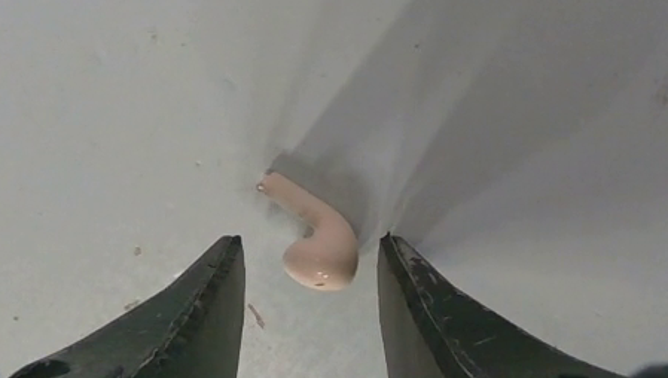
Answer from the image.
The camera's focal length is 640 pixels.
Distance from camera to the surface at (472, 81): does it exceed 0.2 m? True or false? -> False
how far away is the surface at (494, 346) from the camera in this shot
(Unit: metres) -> 0.084 m from the camera.
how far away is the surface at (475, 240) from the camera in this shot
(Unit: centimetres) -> 14.6 cm from the camera.
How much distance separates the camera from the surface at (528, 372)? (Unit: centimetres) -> The depth is 7.3 cm.
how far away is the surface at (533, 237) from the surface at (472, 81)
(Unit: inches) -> The distance is about 1.5 in.
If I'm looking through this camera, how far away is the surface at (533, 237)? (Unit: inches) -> It's 5.6 in away.
